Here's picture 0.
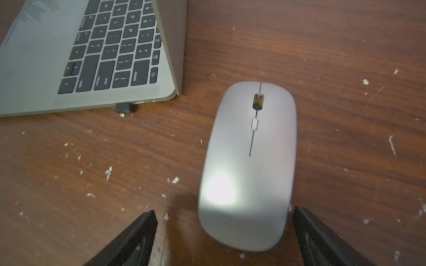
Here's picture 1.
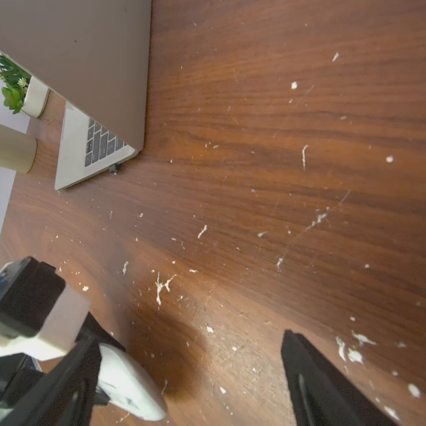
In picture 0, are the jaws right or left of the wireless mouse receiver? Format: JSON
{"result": "right"}

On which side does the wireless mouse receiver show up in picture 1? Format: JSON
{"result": "left"}

